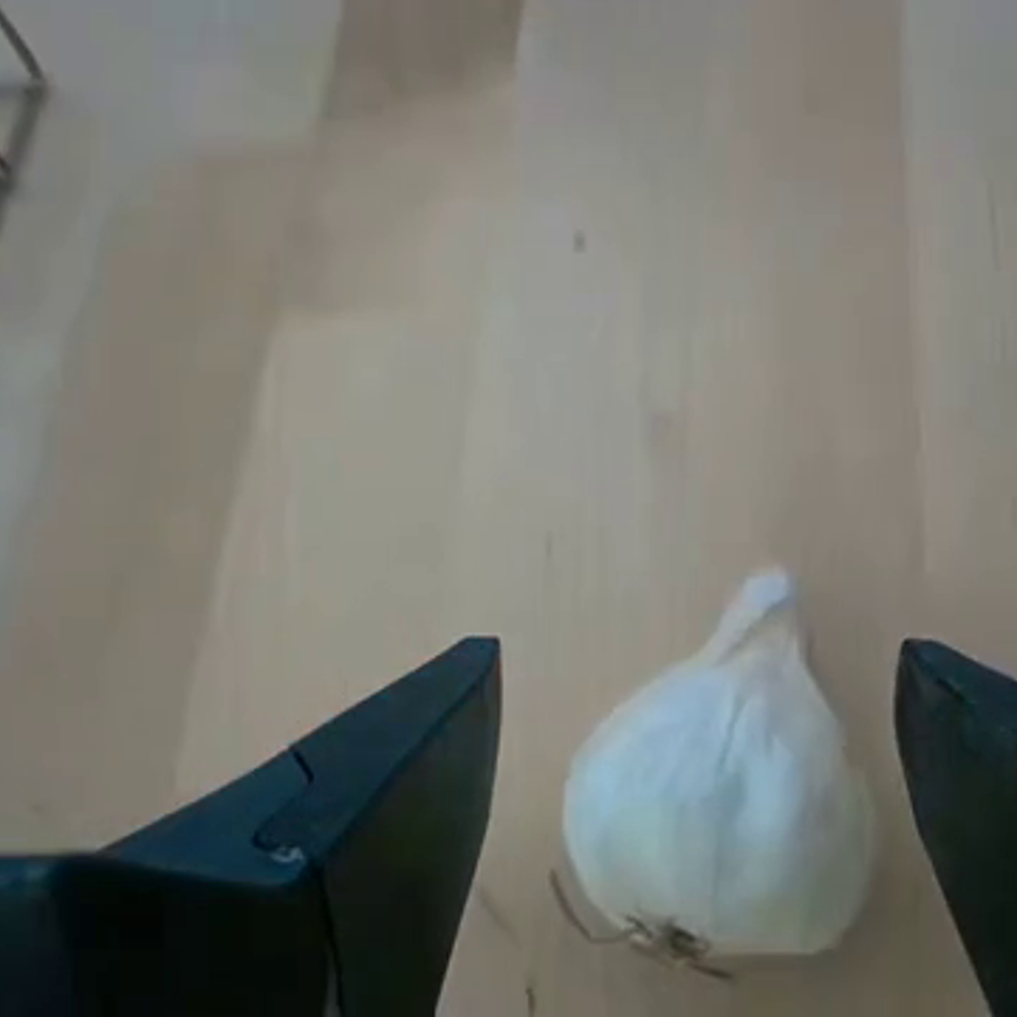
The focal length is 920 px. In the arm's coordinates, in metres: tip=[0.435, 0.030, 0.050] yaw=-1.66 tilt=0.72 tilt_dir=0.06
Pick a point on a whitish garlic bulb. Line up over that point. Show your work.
Whitish garlic bulb: at (721, 809)
Going straight down, the gripper lands at: (718, 718)
Gap right in the picture ≈ -0.001 m
Gap up in the picture ≈ -0.013 m
Picture right, in the arm's axes = (cos(yaw), sin(yaw)) = (cos(-1.66), sin(-1.66)) = (-0.089, -0.996)
Picture up, in the arm's axes = (-sin(yaw), cos(yaw)) = (0.996, -0.089)
Move = gap right × picture right + gap up × picture up = -0.001 × (-0.089, -0.996) + (-0.013) × (0.996, -0.089) = (-0.013, 0.002) m
Goal = tip + move = (0.435, 0.030) + (-0.013, 0.002) = (0.422, 0.032) m
Distance to move = √((-0.013)² + 0.002²) = 0.013 m
Lined up before the move (within 0.02 m)? 0.013 < 0.02, so yes
